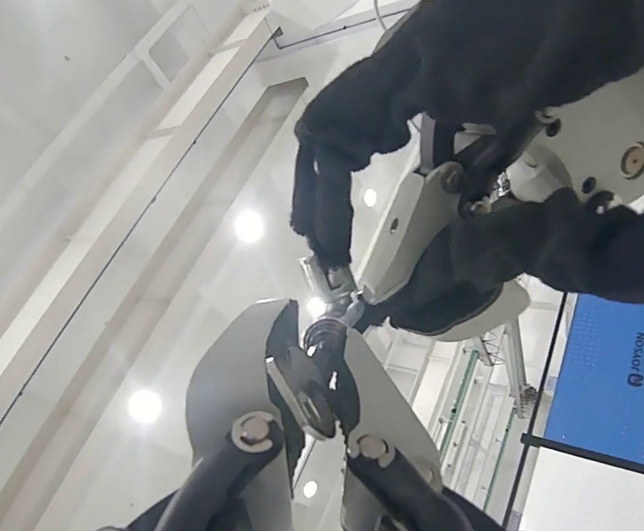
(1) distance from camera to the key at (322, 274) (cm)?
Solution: 19.8 centimeters
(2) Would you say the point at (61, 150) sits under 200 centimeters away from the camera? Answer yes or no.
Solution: no
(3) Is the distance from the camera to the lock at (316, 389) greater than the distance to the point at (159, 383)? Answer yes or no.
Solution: no
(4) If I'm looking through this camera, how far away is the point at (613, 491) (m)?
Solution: 1.946 meters
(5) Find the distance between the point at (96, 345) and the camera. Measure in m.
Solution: 3.287 meters
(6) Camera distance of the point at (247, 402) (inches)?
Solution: 4.0 inches
